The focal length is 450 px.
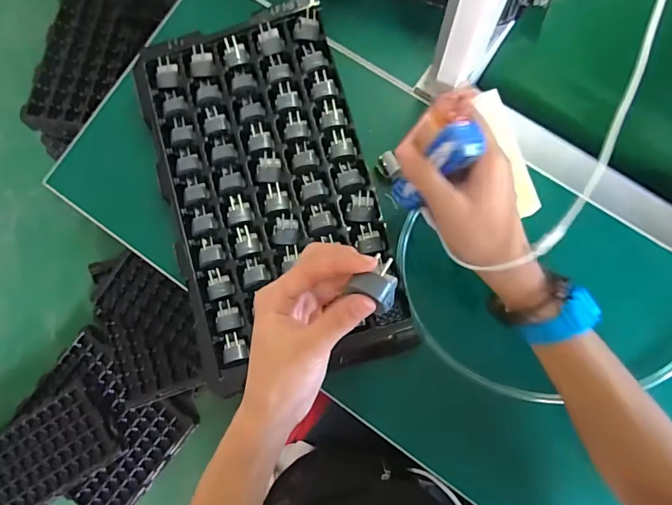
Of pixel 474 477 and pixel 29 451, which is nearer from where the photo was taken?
pixel 474 477

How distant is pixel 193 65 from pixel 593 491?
53.1cm

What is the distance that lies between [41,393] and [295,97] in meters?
1.17

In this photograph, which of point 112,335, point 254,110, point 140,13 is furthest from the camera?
point 112,335

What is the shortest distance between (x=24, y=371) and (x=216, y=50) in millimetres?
1179

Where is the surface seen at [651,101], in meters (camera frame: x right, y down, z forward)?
(0.355, -0.166, 0.552)

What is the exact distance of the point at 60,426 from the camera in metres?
1.09

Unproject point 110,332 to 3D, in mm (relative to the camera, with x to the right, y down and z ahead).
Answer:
(-565, 201, 1069)

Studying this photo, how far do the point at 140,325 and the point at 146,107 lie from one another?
2.348 feet

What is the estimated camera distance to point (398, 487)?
1.342ft

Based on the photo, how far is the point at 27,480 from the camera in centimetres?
106.6

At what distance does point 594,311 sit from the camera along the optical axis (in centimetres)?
33.6

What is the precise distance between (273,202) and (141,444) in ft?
3.15

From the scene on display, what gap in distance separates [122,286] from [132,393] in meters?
0.26

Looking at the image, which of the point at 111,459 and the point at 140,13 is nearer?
the point at 140,13

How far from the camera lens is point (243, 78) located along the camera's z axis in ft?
1.53

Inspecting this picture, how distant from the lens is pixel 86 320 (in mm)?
1222

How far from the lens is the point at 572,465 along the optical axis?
0.36 metres

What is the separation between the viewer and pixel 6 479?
3.493ft

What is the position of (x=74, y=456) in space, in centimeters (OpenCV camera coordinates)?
(-68.5, 53.0, 107.5)

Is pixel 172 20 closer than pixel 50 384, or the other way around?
pixel 172 20

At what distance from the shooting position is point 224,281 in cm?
42.5

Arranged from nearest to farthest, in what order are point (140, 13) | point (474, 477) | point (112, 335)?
1. point (474, 477)
2. point (140, 13)
3. point (112, 335)
